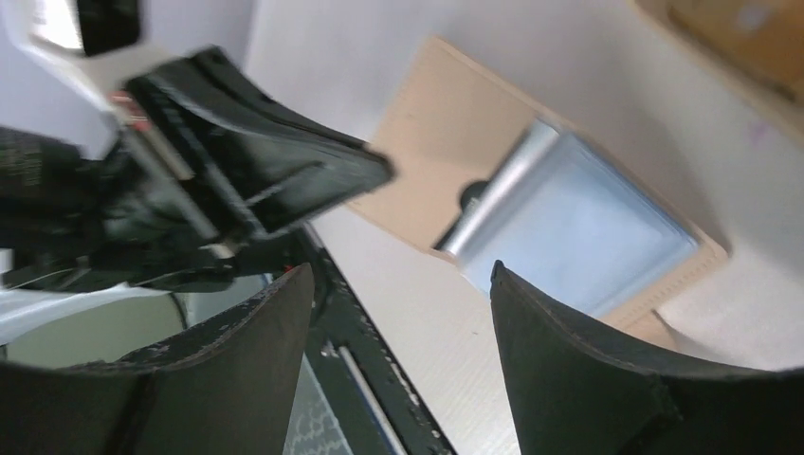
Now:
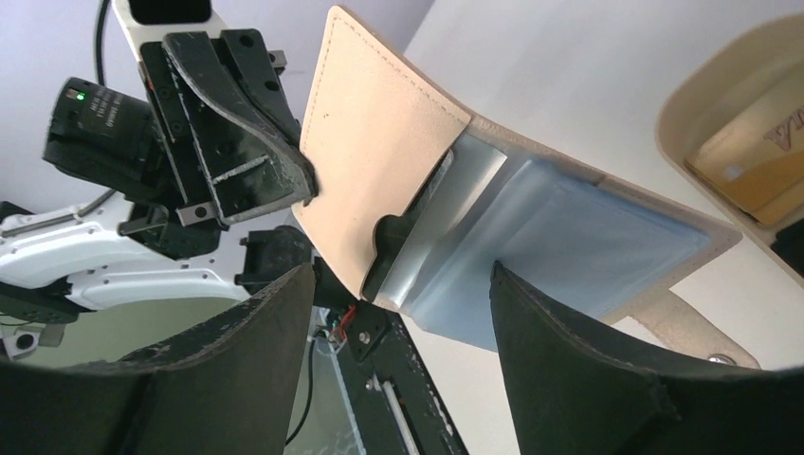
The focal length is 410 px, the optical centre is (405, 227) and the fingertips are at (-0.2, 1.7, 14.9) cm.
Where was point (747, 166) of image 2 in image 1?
[775, 5]
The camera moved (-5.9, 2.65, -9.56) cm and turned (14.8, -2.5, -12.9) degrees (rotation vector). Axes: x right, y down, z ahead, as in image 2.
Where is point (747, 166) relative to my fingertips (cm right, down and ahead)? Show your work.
Same point in image 1: (775, 5)
Lens distortion: small
Corrected for the turn = (775, 5) rotated by (-14.8, 2.5, 12.9) degrees = (807, 204)
Disparity in x = 807 - 747 = 60 px
Pixels from centre = 807 - 405 = 402 px
Depth = (focal length * move right - pixels from centre * move ahead) / disparity = (410 * (-5.9) - 402 * (-9.56)) / 60 = (-2419 - (-3843.12)) / 60 = 1424.12 / 60 = 23.7 cm
Right of the camera ≈ 20.1 cm
Down from the camera ≈ -3.6 cm
From the fingertips = (right, down, depth) - fingertips = (20.1, -3.6, 23.7) - (-0.2, 1.7, 14.9) = (20.3, -5.3, 8.8) cm
Between the fingers? no
